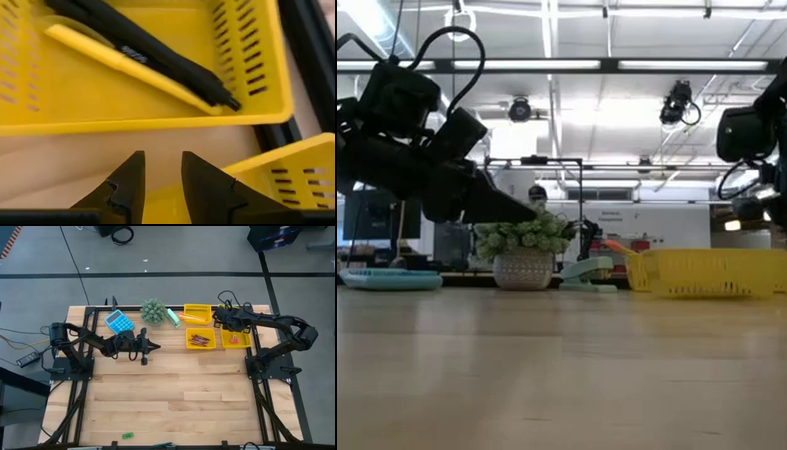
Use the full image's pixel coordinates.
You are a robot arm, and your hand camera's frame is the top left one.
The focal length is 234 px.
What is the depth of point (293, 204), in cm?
15.0
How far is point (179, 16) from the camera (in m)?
0.179
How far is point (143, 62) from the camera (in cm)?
15.8
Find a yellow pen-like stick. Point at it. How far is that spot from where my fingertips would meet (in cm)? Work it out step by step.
Where the fingertips would meet: pixel (167, 160), depth ≈ 10.9 cm
Yellow pen-like stick: pixel (124, 65), depth ≈ 15.5 cm
Forward = object depth - fingertip depth = 15.5 - 10.9 = 4.6 cm
Right of the fingertips ≈ -2.4 cm
Down from the fingertips ≈ -5.5 cm
Straight-line distance = √(forward² + right² + down²) = √(4.6² + (-2.4)² + (-5.5)²) = 7.6 cm
